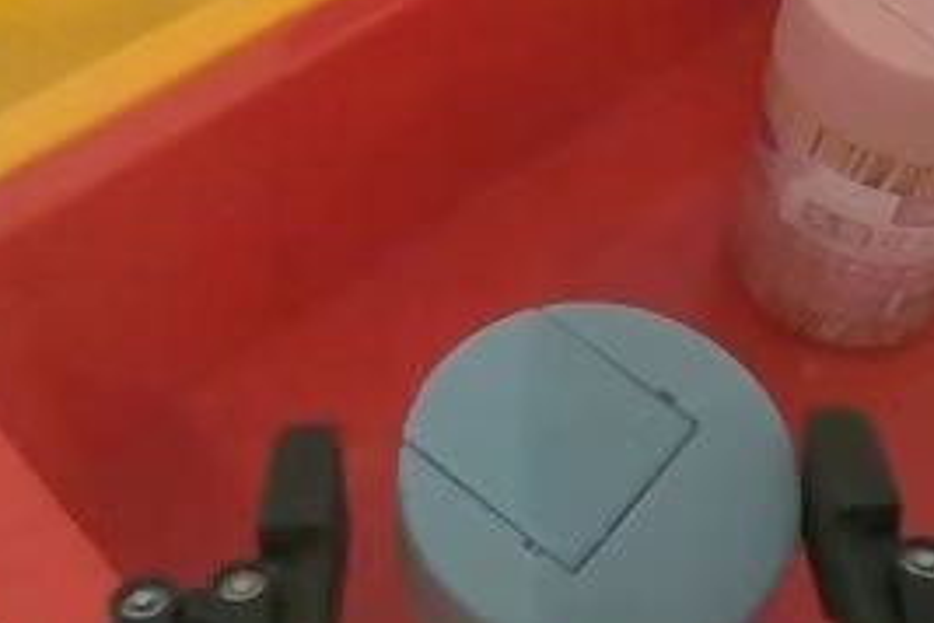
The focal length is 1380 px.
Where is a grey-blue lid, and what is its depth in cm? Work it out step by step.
Position in the image: (596, 467)
Opposite edges: (400, 486), (795, 486)
Apparent size = 795 - 400 = 395 px
True size ≈ 4.9 cm
Depth = focal length * true size / apparent size = 1380 * 4.9 / 395 = 17.1 cm
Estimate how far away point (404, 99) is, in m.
0.252
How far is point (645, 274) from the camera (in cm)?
28.3
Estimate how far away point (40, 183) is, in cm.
20.5
